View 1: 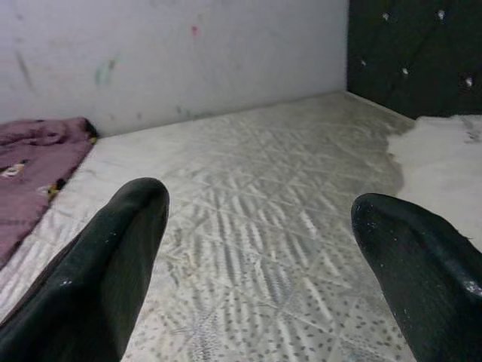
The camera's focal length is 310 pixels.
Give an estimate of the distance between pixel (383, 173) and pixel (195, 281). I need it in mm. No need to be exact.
590 mm

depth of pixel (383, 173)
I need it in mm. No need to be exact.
851 mm

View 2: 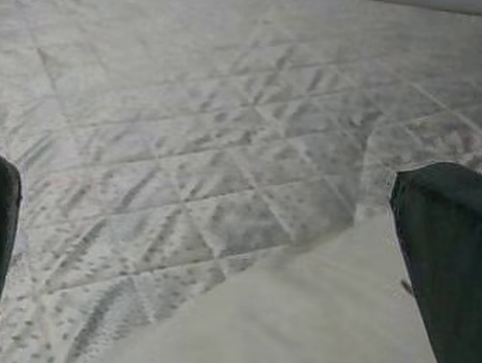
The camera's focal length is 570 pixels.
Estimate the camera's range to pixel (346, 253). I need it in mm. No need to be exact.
467 mm

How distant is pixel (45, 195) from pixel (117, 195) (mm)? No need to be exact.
88 mm

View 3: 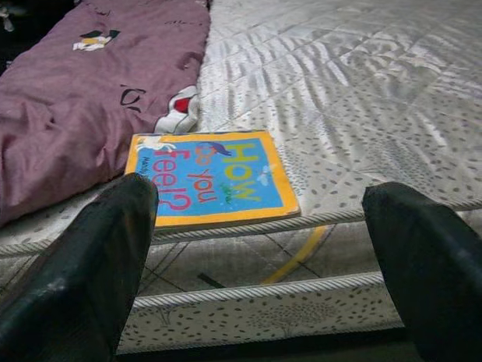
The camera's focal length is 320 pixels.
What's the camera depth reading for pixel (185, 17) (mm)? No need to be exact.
829 mm

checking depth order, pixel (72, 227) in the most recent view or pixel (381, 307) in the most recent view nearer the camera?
Pixel (72, 227) in the most recent view

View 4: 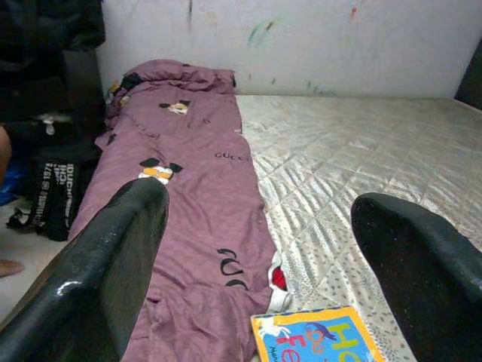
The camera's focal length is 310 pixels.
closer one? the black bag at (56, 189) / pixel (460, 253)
Pixel (460, 253)

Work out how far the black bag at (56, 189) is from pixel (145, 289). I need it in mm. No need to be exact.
1152 mm

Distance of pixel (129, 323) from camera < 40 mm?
No

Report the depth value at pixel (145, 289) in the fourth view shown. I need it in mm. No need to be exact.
87 mm

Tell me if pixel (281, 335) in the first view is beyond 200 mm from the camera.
Yes

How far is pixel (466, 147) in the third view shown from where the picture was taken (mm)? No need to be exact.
411 mm

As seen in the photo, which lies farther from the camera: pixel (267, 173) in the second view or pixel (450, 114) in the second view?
Pixel (450, 114) in the second view

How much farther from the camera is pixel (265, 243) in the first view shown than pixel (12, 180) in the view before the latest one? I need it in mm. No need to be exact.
350 mm

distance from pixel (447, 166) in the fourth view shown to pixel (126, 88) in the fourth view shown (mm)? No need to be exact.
1241 mm

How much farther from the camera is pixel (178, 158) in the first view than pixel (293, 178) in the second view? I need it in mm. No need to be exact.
363 mm

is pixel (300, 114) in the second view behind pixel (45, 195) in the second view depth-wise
Yes

